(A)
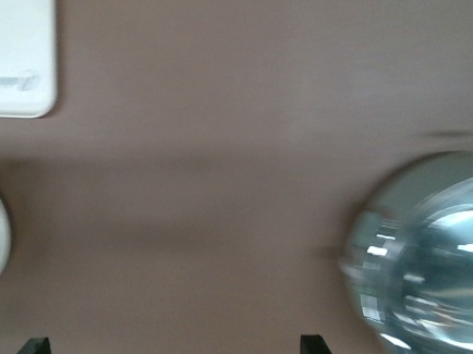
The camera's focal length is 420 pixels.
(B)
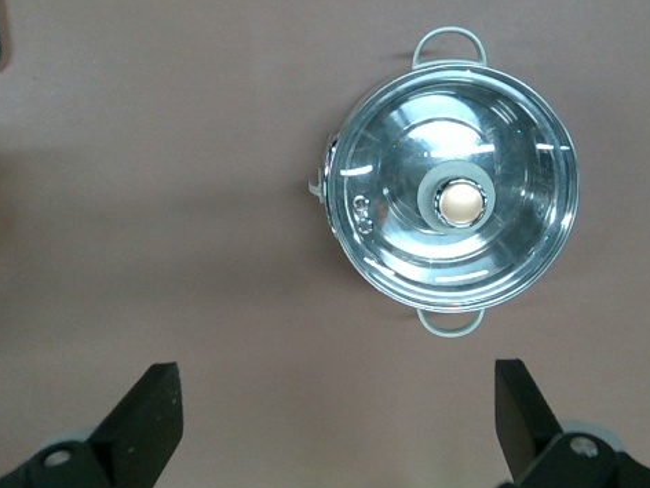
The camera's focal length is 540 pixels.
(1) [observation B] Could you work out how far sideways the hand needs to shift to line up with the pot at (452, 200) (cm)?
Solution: 8.2 to the right
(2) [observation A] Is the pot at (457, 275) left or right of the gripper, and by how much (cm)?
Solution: 27.9 to the right
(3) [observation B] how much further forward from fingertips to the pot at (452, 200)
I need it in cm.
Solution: 30.2
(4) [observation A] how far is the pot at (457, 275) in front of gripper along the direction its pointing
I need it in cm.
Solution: 26.8
